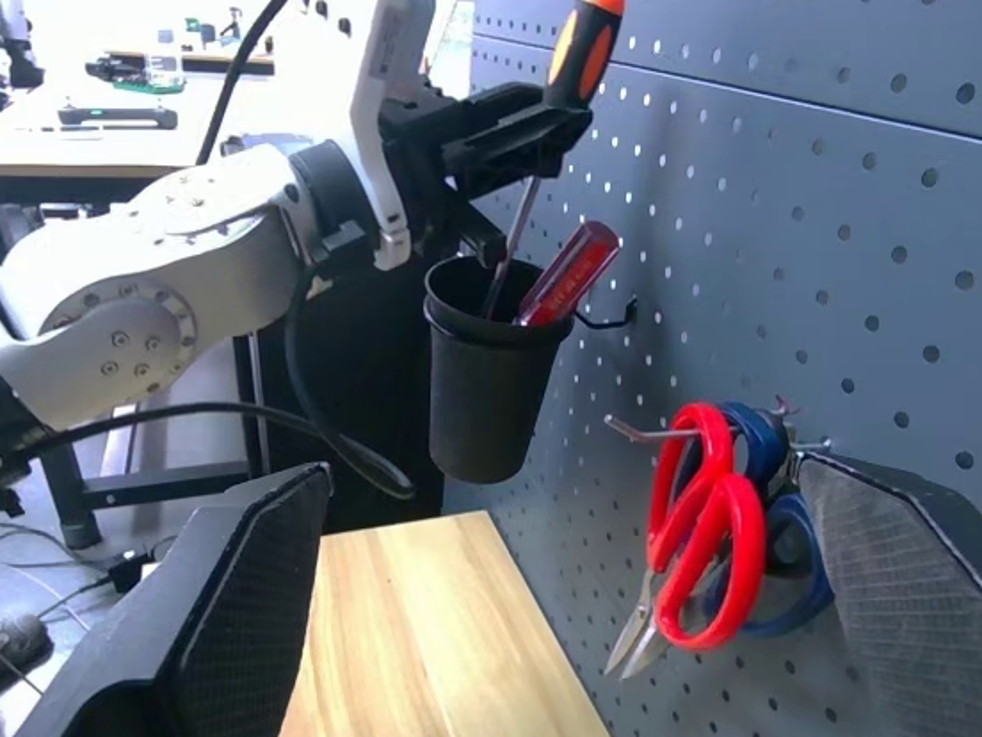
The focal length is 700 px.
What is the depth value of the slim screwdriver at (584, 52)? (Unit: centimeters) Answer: 29.5
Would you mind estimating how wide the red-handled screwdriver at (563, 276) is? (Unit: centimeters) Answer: 2.2
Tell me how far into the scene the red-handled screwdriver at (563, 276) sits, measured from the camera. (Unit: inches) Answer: 13.1
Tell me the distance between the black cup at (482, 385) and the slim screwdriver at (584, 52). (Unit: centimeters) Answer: 16.0
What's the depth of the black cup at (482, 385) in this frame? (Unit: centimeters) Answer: 36.3
